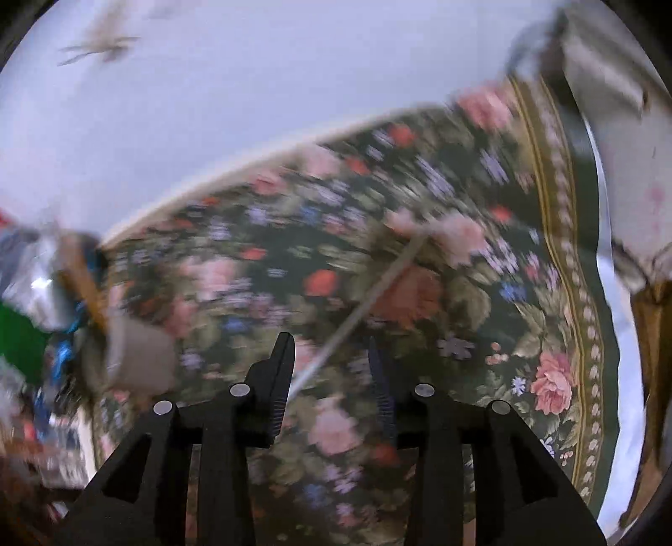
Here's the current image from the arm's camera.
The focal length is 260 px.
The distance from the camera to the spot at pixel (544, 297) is 0.167 m.
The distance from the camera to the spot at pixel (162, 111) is 0.201 m.
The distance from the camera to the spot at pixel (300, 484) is 0.171 m.
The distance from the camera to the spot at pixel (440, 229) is 0.223 m.
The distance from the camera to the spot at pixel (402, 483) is 0.144 m.
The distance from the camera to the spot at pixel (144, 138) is 0.225 m.
